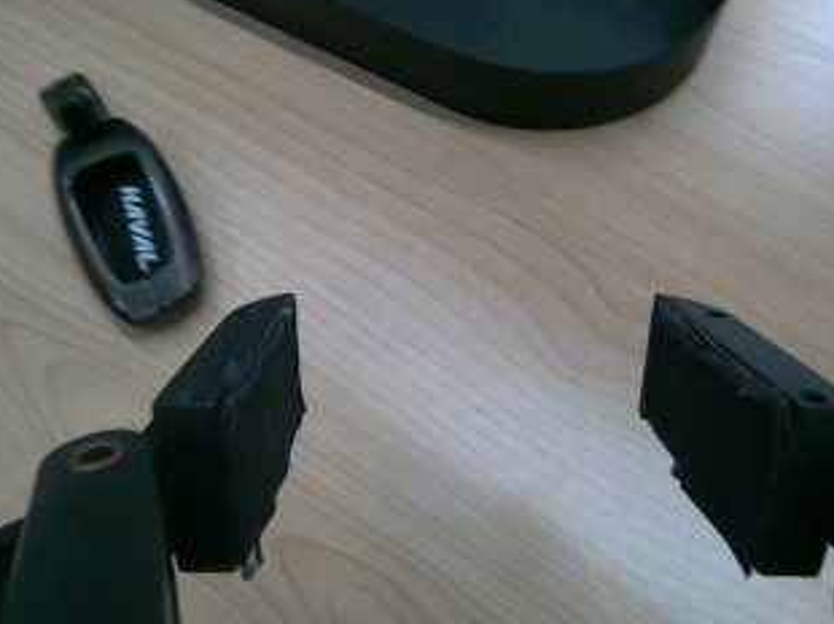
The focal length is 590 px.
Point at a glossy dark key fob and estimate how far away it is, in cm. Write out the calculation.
Pixel: (119, 195)
Edges: (65, 218), (169, 172)
Size in pixels = sqrt((169 - 65)^2 + (218 - 172)^2) = 114 px
True size: about 3.8 cm
Distance = focal length * true size / size in pixels = 590 * 3.8 / 114 = 19.7 cm
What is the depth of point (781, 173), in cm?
21.9
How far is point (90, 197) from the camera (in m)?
0.207
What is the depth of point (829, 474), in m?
0.068
